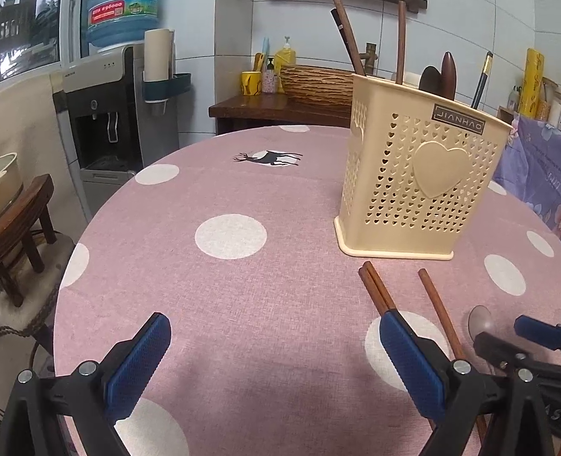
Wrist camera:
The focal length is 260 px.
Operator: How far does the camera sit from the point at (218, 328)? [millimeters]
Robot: About 169 millimeters.
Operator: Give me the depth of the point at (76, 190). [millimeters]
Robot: I'd estimate 782 millimeters.
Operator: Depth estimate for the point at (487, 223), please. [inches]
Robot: Looks like 12.0 inches.
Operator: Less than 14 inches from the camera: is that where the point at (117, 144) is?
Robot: no
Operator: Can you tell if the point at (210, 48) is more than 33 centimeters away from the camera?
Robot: yes
